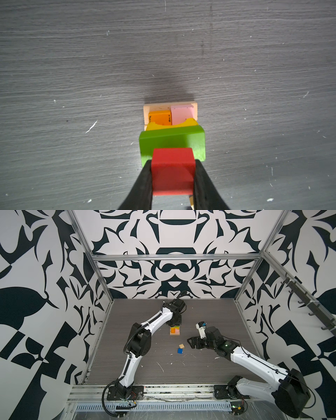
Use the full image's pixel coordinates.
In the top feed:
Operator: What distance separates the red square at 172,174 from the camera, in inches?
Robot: About 3.2 in from the camera.
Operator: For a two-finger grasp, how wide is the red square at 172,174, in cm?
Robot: Around 3.0 cm across.
